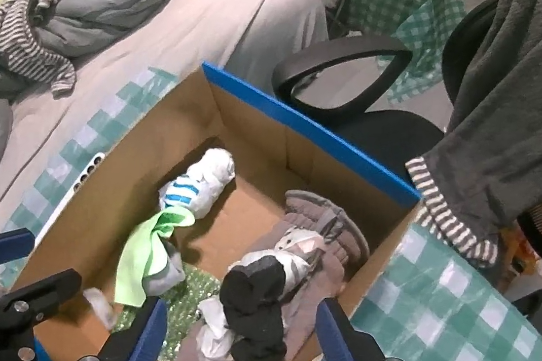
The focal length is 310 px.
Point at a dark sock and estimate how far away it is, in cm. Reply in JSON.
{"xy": [256, 319], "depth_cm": 19.7}
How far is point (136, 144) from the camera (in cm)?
27.0
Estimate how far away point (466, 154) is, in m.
0.474
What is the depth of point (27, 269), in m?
0.239
